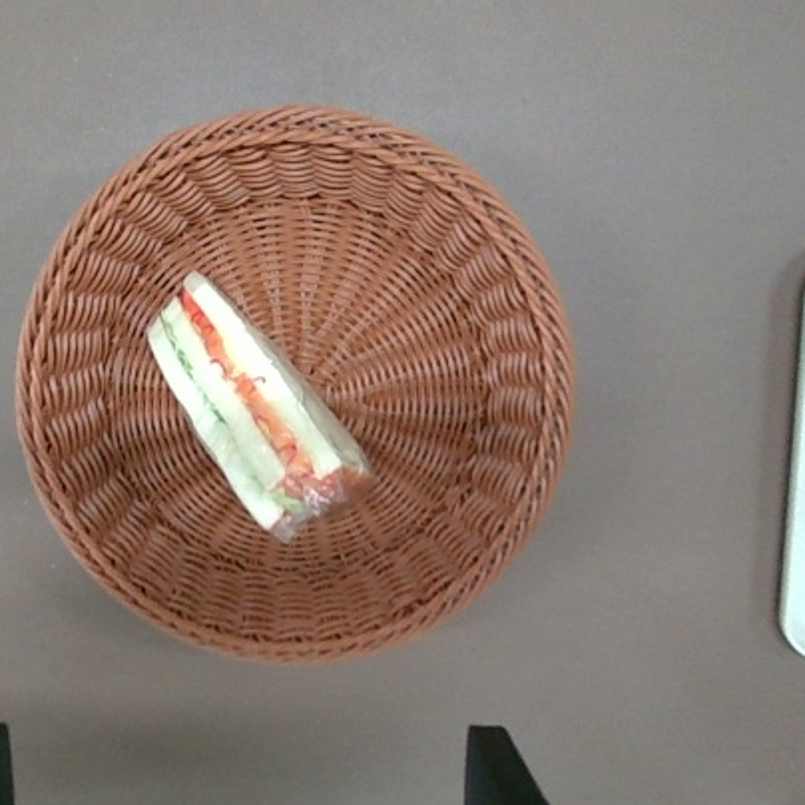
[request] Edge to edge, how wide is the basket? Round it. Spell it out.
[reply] twenty-nine centimetres
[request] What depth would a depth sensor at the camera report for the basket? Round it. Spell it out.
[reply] forty-one centimetres
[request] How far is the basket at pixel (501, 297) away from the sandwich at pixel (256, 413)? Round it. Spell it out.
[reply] fifteen centimetres
